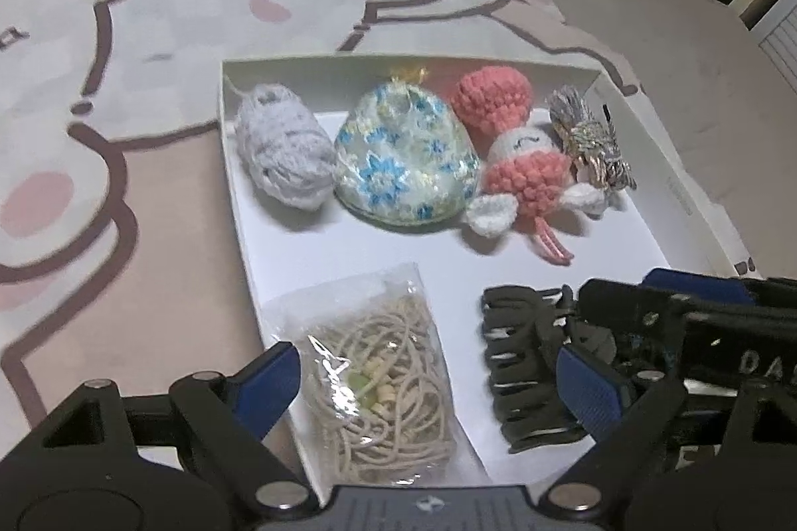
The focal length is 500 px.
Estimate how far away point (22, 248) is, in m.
0.19
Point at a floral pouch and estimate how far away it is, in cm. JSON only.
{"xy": [404, 166], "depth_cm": 28.4}
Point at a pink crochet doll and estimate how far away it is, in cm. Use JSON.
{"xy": [520, 156], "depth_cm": 29.5}
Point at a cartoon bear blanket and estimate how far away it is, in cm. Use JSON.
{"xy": [32, 123], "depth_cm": 22.9}
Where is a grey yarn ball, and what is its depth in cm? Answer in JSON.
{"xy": [284, 156], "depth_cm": 24.4}
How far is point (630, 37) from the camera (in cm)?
61.3
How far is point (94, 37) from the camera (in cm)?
27.8
